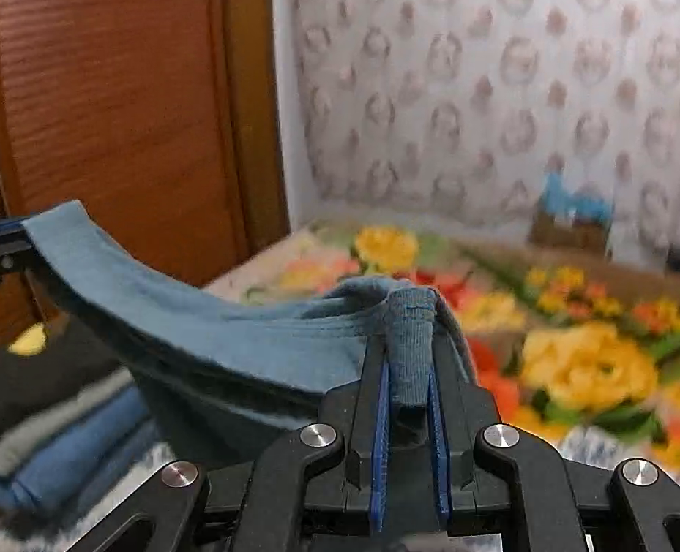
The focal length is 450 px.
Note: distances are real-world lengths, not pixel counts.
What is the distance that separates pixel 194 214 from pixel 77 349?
35.50 inches

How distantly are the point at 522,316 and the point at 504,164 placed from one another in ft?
3.472

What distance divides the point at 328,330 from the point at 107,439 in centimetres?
34.7

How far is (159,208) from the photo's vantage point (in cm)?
113.3

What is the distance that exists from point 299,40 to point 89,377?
82.48 inches

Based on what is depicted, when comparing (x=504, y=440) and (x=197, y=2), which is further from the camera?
(x=197, y=2)

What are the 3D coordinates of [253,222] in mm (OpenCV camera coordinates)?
(-291, -174, 1490)

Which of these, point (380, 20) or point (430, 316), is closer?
point (430, 316)

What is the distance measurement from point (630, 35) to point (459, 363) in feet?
6.257

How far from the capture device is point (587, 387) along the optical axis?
0.801 m

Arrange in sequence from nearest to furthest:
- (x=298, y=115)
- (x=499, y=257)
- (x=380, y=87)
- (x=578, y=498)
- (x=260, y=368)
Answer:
(x=578, y=498), (x=260, y=368), (x=499, y=257), (x=380, y=87), (x=298, y=115)

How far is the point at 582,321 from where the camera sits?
992mm

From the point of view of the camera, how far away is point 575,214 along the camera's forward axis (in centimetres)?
164.5

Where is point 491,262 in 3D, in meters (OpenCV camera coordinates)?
(0.443, -0.035, 1.273)

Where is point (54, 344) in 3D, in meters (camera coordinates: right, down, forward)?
(-0.309, 0.080, 0.412)

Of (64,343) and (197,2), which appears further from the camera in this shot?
(197,2)

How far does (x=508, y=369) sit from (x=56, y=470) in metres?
0.832

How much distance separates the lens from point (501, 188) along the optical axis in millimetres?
1928

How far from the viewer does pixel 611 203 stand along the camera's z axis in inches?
65.95

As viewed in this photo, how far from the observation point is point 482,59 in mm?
1694

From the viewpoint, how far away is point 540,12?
1.475 meters

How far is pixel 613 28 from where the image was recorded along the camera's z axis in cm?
135.4

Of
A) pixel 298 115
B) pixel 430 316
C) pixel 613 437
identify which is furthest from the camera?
pixel 298 115
